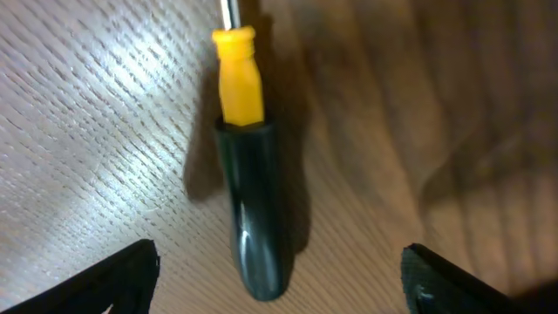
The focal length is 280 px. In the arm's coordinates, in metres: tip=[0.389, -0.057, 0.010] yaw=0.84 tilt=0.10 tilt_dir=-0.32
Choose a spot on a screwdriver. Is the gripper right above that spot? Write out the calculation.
Screwdriver: pixel (245, 126)
Going straight down, the gripper lands at: (278, 251)
Offset right in the image ~ -0.009 m
Offset up in the image ~ 0.046 m
Image right, in the arm's axes = (cos(yaw), sin(yaw)) = (cos(0.84), sin(0.84)) = (0.667, 0.745)
Image up, in the arm's axes = (-sin(yaw), cos(yaw)) = (-0.745, 0.667)
Move = offset right * image right + offset up * image up = -0.009 * (0.667, 0.745) + 0.046 * (-0.745, 0.667) = (-0.040, 0.024) m
Target = tip + move = (0.389, -0.057) + (-0.040, 0.024) = (0.349, -0.033) m
Length of the move = sqrt((-0.040)**2 + 0.024**2) = 0.047 m
Lined up (within 0.02 m)? 0.047 >= 0.02, so no
